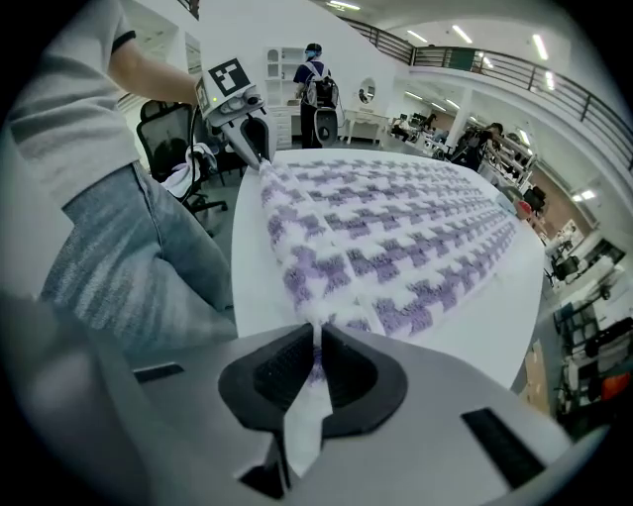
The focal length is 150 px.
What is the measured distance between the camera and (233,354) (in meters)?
0.063

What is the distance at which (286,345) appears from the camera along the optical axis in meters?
0.081

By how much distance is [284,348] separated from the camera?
0.078 m

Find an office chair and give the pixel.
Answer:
(166, 133)

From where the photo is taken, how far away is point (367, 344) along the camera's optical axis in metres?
0.079

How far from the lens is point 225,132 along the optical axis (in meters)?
0.178

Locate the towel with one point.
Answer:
(396, 228)

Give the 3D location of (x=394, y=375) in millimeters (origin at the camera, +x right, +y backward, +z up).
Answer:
(34, -49, -53)

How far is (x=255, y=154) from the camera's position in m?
0.215

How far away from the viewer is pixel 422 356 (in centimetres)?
5.7

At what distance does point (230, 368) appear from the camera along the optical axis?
0.173ft
